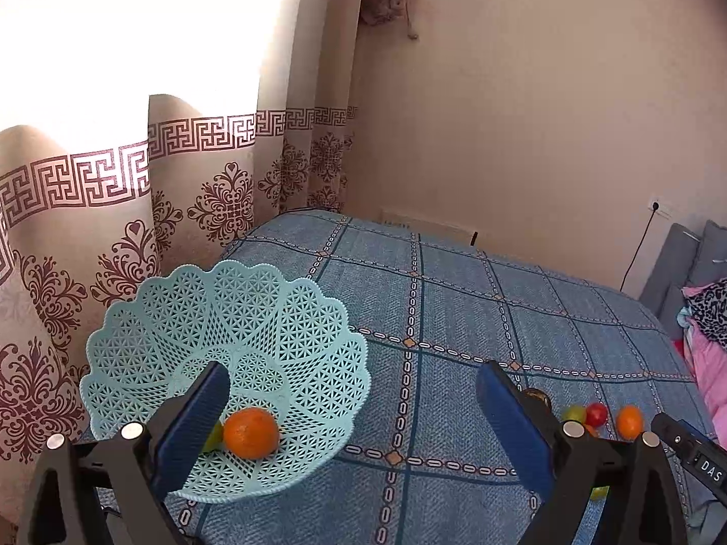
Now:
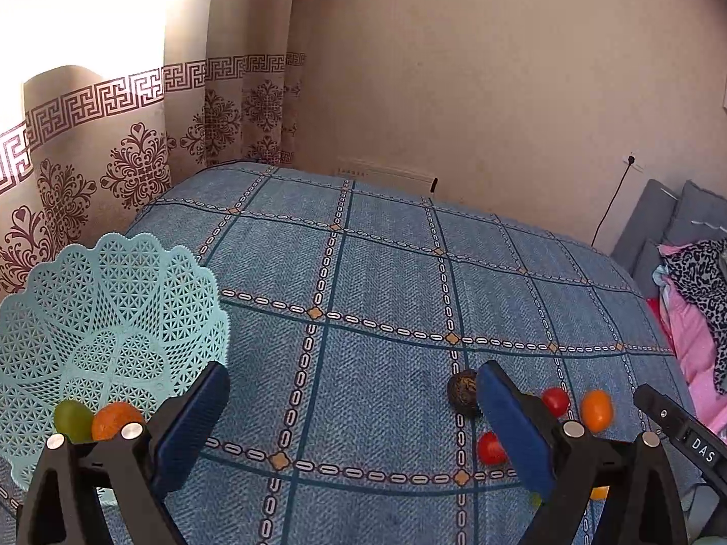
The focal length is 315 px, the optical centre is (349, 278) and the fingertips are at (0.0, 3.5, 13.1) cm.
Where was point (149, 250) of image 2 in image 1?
[268, 279]
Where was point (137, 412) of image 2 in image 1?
[271, 417]
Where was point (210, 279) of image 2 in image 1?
[338, 307]
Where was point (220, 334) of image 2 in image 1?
[353, 352]
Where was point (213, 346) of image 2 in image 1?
[343, 362]
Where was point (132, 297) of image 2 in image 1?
[247, 320]
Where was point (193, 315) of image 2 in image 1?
[315, 338]
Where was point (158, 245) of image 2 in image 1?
[280, 276]
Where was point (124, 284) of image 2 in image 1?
[238, 307]
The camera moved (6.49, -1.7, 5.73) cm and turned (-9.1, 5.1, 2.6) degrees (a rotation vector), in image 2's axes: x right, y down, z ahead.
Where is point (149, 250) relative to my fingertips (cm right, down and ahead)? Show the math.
Same point in image 1: (268, 279)
Lens distortion: too large to triangulate
Estimated depth: about 22.3 cm
Right of the camera: about -16.8 cm
Down from the camera: about -2.3 cm
Offset = (right, down, depth) - fingertips = (-16.8, -2.3, 22.3) - (0.0, 3.5, 13.1) = (-16.8, -5.8, 9.2) cm
Between the fingers? no
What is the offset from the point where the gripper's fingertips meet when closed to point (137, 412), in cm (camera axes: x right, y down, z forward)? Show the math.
Same point in image 1: (271, 417)
Lens distortion: too large to triangulate
Estimated depth: about 15.2 cm
Right of the camera: about -13.5 cm
Down from the camera: about 8.5 cm
Offset = (right, down, depth) - fingertips = (-13.5, 8.5, 15.2) - (0.0, 3.5, 13.1) = (-13.5, 5.0, 2.1) cm
Between the fingers? no
